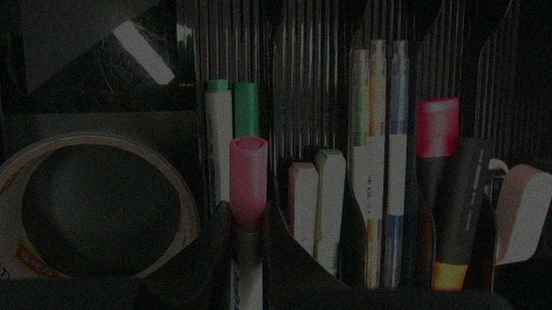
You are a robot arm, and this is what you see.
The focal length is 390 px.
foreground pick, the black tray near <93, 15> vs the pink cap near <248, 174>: The pink cap.
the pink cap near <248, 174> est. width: 12 mm.
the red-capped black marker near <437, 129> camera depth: 224 mm.
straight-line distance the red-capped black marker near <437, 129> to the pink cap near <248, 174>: 144 mm.
